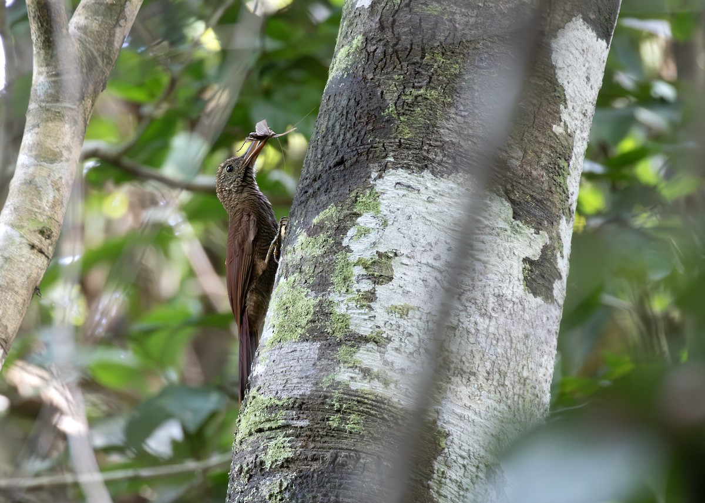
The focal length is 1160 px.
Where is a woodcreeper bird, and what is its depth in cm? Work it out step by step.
Position in the image: (249, 245)
Edges: (243, 397), (258, 122)
Span in pixels = √((258 - 243)² + (397 - 122)²) = 275 px
Real span ≈ 27.0 cm
Distance from the camera = focal length × real span / span in pixels = 1160 × 27.0 / 275 = 113.9 cm
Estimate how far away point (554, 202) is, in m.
0.753
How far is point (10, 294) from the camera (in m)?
0.771
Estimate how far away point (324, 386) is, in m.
0.688
